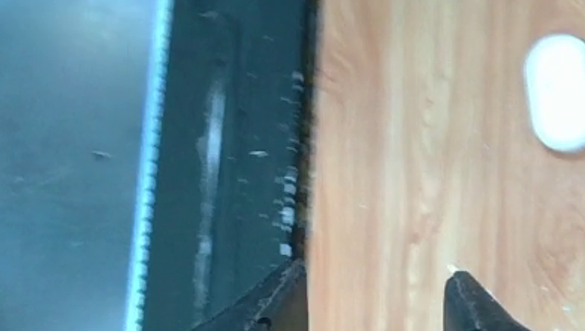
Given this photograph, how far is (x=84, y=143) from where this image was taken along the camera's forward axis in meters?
0.539

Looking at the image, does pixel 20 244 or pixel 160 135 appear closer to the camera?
pixel 160 135

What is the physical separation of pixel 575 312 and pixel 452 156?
0.118m

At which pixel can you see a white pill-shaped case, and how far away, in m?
[564,90], 0.338 m

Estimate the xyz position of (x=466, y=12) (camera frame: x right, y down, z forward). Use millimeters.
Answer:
(110, -97, 402)

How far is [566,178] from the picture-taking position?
1.149ft

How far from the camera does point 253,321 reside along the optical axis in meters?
0.109

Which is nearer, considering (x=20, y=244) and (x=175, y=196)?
(x=175, y=196)

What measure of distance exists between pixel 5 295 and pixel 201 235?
7.58 inches

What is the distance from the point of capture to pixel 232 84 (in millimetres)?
479

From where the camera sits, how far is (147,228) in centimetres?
49.2

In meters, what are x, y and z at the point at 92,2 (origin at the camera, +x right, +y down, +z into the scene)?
(-0.161, -0.133, 0.567)

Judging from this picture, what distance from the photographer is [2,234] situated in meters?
0.566

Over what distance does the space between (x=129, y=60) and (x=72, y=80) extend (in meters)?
0.059

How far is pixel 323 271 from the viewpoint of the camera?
41.6 centimetres

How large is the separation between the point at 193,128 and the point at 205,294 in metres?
0.121

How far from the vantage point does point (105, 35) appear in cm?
55.2

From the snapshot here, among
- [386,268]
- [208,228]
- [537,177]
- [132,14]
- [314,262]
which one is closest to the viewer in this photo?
[537,177]
